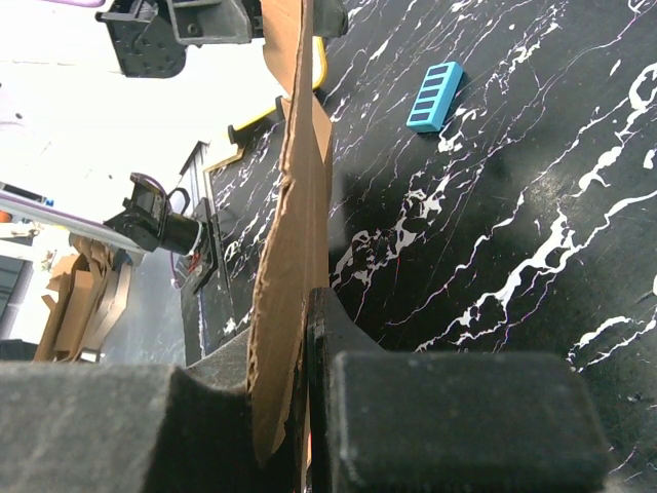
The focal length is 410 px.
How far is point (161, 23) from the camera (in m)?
0.364
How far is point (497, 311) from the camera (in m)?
0.247
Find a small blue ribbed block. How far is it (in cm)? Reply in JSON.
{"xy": [441, 81], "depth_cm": 33.4}
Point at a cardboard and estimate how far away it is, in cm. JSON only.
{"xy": [293, 267], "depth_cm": 9.9}
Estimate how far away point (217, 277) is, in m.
0.587
